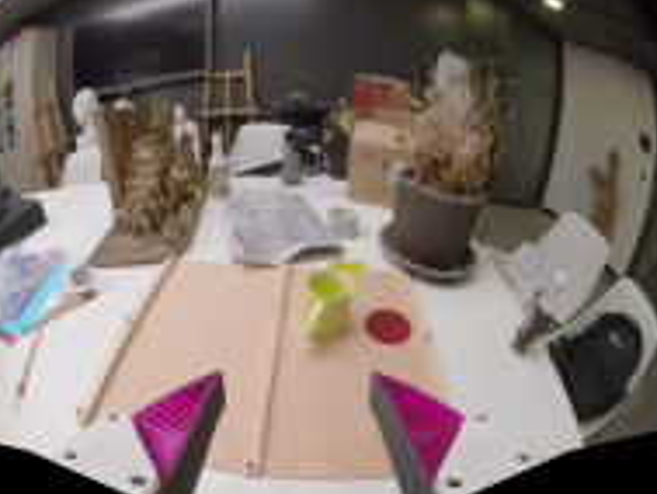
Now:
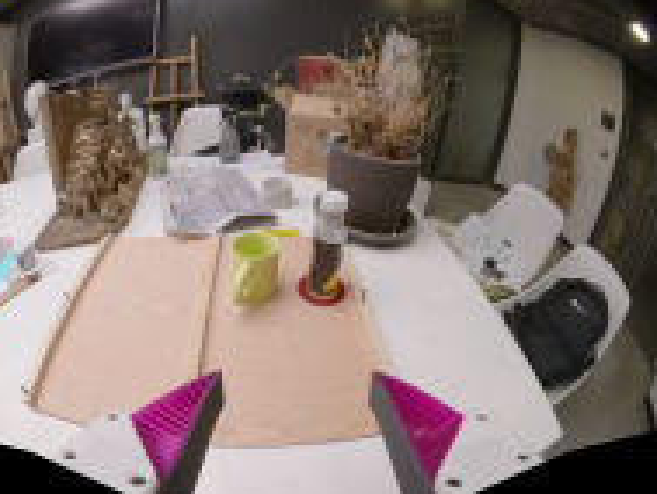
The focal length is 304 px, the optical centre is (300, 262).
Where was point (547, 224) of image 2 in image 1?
[594, 255]
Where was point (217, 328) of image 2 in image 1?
[286, 363]
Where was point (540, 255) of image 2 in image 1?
[586, 287]
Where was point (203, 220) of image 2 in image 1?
[269, 249]
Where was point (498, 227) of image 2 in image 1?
[549, 257]
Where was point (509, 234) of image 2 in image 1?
[558, 265]
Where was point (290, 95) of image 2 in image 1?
[353, 121]
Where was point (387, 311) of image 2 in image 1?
[448, 351]
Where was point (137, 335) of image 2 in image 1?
[204, 365]
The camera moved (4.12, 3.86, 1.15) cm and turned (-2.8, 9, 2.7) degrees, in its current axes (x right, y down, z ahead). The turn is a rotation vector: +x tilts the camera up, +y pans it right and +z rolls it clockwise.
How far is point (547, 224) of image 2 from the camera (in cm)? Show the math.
In image 1: (594, 255)
Lens distortion: too large to triangulate
Estimated depth: about 100.0 cm
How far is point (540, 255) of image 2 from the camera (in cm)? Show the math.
In image 1: (586, 287)
Lens distortion: too large to triangulate
Estimated depth: about 102.0 cm
